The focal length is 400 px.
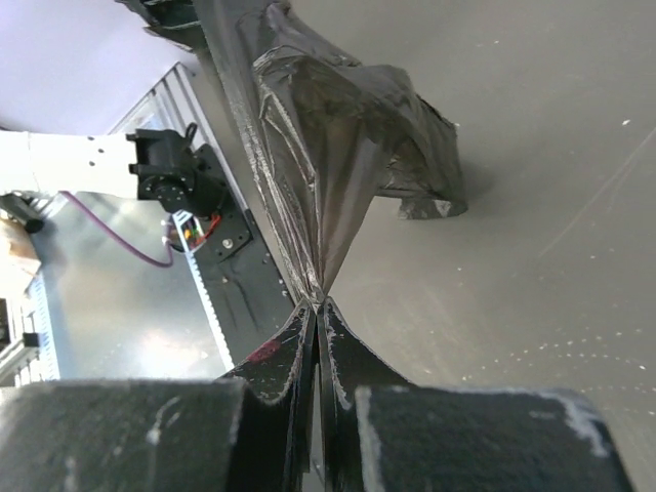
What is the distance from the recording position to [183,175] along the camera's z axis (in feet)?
1.629

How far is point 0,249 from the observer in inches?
29.16

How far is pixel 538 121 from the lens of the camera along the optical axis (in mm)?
423

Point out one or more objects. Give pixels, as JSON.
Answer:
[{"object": "gathered film", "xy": [328, 133]}]

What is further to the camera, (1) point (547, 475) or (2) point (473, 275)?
(2) point (473, 275)

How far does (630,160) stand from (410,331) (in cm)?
27.1

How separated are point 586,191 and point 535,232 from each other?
0.199ft

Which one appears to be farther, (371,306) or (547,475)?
(371,306)

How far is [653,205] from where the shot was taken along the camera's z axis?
1.185 ft

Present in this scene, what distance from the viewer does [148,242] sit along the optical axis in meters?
0.667

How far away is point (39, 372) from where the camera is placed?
0.723 m

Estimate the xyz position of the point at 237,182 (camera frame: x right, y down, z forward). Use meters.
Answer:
(-0.137, -0.100, 0.606)

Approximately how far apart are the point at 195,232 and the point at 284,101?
0.513 meters

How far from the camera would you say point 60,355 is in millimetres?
709

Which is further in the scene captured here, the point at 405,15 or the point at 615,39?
the point at 405,15

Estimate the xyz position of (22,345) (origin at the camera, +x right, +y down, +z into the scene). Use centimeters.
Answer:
(-55.5, 17.5, 72.0)

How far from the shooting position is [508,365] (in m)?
0.388

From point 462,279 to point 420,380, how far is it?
116mm
